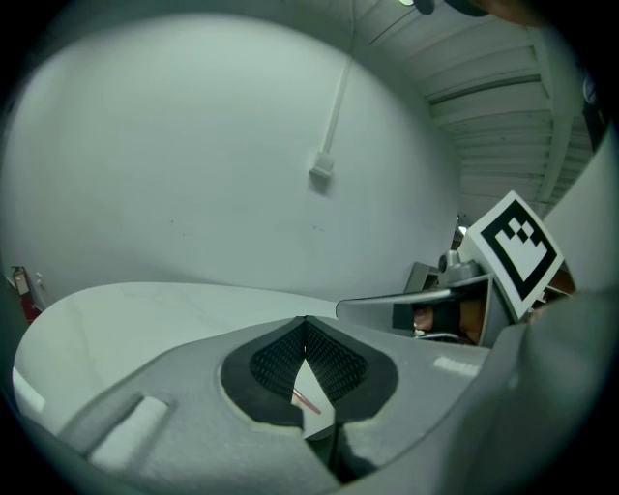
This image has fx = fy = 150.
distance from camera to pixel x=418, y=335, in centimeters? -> roughly 7.8cm
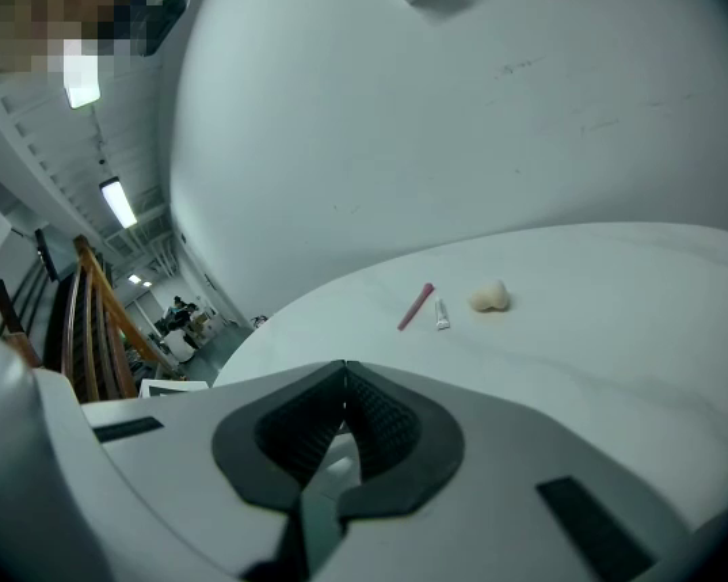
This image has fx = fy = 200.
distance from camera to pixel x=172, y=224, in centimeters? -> roughly 257.5cm
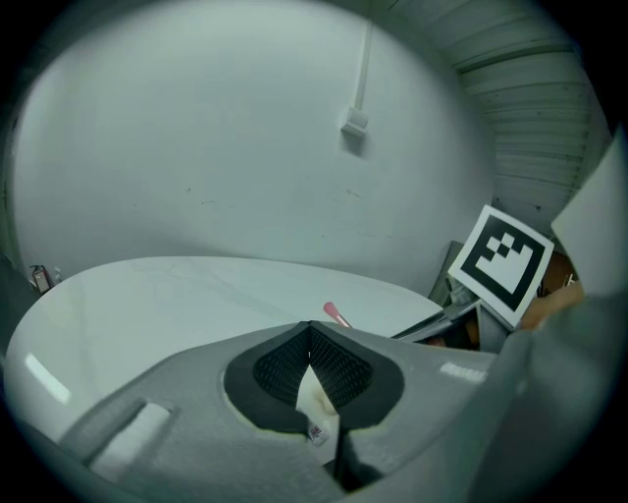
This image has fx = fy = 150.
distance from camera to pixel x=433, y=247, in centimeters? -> roughly 82.8cm
